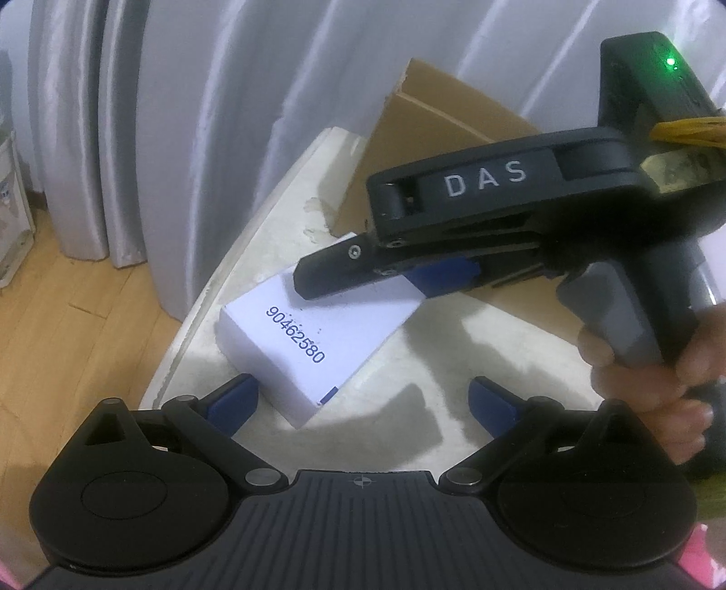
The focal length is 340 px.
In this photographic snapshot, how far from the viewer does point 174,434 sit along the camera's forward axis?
0.253 feet

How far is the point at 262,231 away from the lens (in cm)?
21.9

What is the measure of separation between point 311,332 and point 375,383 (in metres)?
0.05

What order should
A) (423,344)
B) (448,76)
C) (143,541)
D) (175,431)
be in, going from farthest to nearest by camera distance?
(448,76)
(423,344)
(175,431)
(143,541)

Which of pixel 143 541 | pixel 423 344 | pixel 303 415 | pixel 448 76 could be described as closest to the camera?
pixel 143 541

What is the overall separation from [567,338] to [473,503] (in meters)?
0.28

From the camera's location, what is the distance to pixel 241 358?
0.452 feet

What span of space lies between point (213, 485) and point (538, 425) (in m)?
0.08

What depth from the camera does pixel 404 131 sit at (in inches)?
7.02

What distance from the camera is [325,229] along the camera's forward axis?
239 millimetres

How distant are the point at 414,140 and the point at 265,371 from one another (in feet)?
0.49

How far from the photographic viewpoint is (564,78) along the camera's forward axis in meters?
0.32

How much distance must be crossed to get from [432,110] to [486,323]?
6.16 inches

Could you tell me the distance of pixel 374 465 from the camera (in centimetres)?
14.2

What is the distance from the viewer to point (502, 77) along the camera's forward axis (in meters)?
0.35

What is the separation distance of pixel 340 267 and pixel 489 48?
40.4 cm

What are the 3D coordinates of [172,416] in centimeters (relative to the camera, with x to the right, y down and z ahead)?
(-5.3, 3.1, 7.9)

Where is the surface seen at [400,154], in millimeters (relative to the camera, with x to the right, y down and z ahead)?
(22, -90, 190)

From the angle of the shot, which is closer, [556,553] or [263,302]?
[556,553]

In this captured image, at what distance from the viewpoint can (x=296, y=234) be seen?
8.92 inches

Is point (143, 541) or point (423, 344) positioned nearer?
point (143, 541)

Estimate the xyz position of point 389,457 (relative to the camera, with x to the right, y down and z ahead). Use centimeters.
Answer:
(1.2, 7.1, 14.7)

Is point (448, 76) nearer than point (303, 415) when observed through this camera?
No
